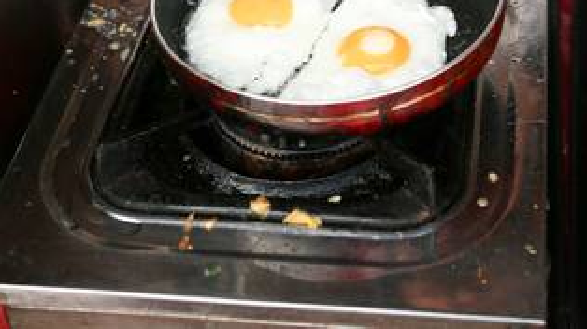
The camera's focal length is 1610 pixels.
Query: How much distance separates the camera from the fried egg at (264, 21)? A rough figure will do.
Result: Somewhere near 1117 mm.
Query: Okay, and how long is the black stove opening? A rough figure will do.
Result: close to 248 mm
